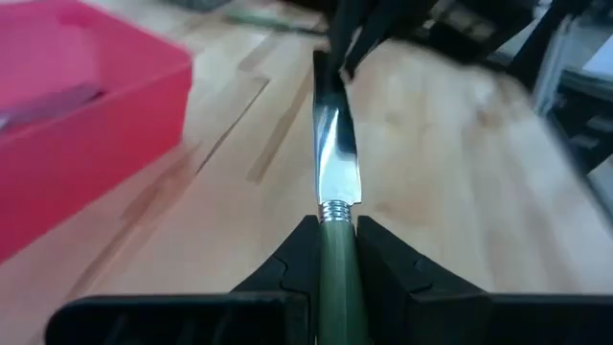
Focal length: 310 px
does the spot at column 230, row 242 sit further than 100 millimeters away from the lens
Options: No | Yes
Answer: Yes
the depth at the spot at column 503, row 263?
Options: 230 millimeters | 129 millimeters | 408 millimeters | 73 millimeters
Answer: 230 millimeters
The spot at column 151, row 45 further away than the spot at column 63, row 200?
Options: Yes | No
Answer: Yes
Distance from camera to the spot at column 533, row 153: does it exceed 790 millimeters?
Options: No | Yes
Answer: No
